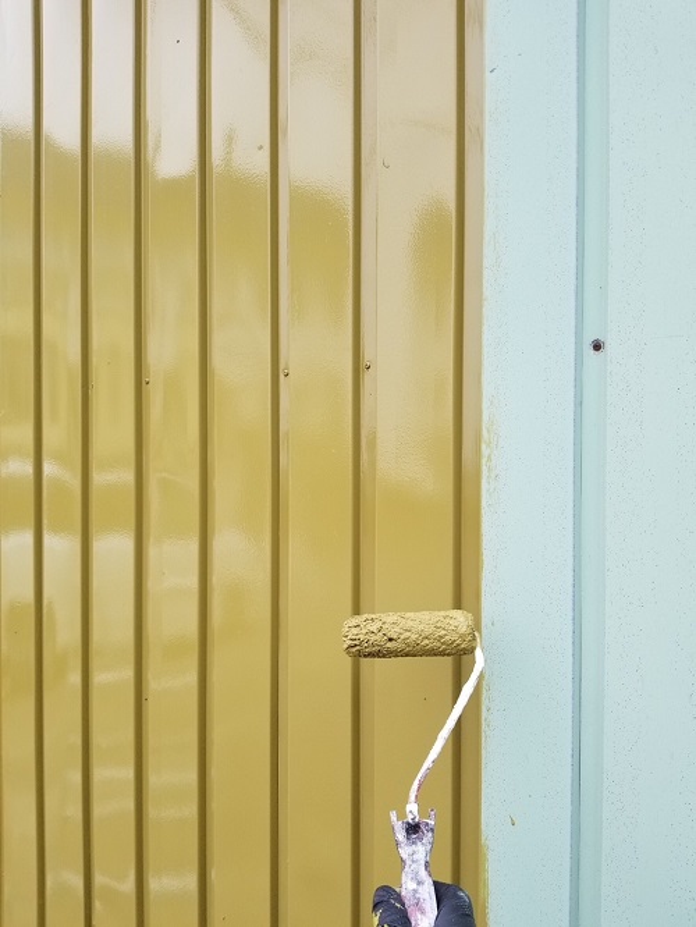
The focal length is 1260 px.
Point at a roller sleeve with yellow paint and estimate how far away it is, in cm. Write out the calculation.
Pixel: (409, 634)
Opposite edges: (343, 636), (475, 632)
Size in pixels = √((475 - 343)² + (636 - 632)²) = 132 px
Physical size ≈ 11.5 cm
Depth = focal length · physical size / size in pixels = 1260 · 11.5 / 132 = 109.8 cm
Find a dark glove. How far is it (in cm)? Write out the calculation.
Pixel: (446, 908)
Opposite edges: (372, 908), (472, 908)
Size in pixels = 472 - 372 = 100 px
Physical size ≈ 8.0 cm
Depth = focal length · physical size / size in pixels = 1260 · 8.0 / 100 = 100.8 cm
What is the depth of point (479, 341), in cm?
117.6
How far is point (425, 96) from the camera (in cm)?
118.6
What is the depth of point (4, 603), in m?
1.338
